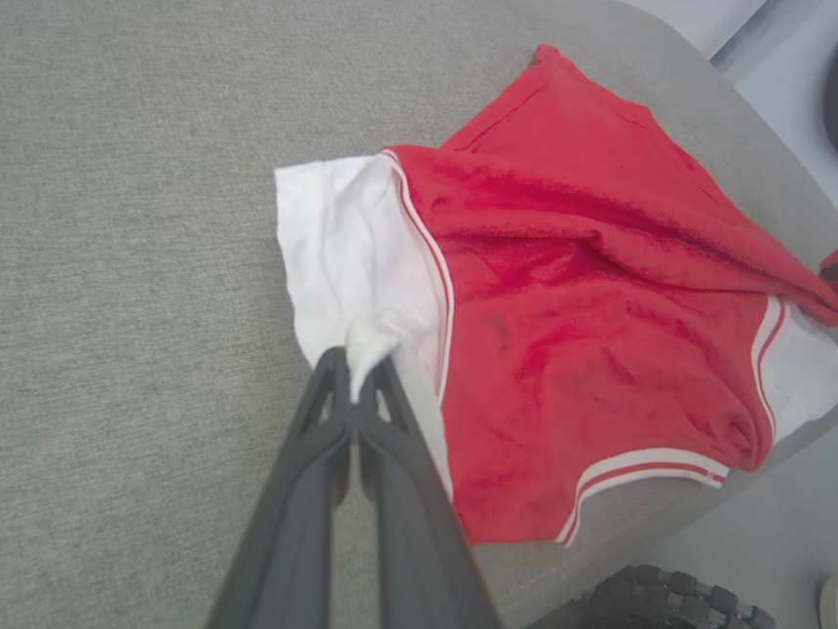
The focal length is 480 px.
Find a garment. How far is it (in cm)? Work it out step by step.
Pixel: (585, 303)
Endpoints: (434, 148), (725, 474)
Size in pixels = √((725 − 434)² + (474 − 148)²) = 437 px
Real size ≈ 25.4 cm
Depth = focal length × real size / size in pixels = 480 × 25.4 / 437 = 27.9 cm
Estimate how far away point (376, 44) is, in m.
0.317
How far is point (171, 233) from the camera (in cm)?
20.5
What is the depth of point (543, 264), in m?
0.268
